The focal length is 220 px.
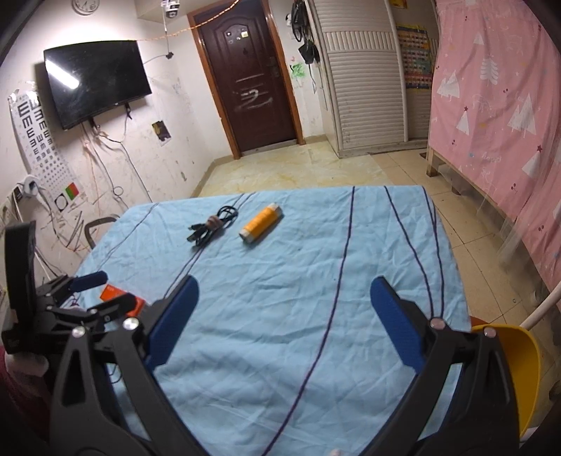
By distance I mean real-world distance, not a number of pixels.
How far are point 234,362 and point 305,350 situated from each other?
55 mm

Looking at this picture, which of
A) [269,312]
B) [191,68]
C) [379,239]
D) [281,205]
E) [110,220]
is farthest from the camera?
[191,68]

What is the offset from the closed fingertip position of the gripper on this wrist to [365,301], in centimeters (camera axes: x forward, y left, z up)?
(2.5, -6.3, -2.7)

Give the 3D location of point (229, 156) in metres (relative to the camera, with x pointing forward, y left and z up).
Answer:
(2.615, 0.702, 0.817)

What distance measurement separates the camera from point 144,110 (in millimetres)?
1318

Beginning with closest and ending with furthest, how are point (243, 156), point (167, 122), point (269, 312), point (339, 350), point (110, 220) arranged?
point (339, 350)
point (269, 312)
point (110, 220)
point (167, 122)
point (243, 156)

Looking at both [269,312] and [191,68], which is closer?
[269,312]

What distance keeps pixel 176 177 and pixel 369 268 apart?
1.955 m

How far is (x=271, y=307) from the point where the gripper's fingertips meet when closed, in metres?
0.056

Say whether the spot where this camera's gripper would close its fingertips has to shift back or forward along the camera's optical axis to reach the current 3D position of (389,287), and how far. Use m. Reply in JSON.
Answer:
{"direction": "back", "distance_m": 0.034}

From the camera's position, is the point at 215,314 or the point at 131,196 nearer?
the point at 215,314

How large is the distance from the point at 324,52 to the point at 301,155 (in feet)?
3.718

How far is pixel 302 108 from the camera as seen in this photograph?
2250mm

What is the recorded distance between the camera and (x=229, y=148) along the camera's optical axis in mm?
2554

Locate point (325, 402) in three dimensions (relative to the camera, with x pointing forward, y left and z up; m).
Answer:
(0.099, -0.026, -0.116)

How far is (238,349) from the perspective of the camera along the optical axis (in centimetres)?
14.3

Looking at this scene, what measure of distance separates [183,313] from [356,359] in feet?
0.376

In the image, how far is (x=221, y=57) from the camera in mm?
1871

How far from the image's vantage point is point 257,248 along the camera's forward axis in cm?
22.8

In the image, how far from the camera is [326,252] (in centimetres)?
20.1

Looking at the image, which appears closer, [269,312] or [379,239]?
[269,312]

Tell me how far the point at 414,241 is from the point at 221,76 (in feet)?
8.644

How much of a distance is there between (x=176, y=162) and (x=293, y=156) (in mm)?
1212

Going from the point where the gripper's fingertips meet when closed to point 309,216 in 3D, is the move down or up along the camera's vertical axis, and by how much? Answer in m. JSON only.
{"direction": "up", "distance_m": 0.042}

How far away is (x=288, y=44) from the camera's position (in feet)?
5.737

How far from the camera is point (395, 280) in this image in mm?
158

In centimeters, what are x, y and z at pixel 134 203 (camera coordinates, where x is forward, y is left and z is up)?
(117.9, 99.5, 11.3)
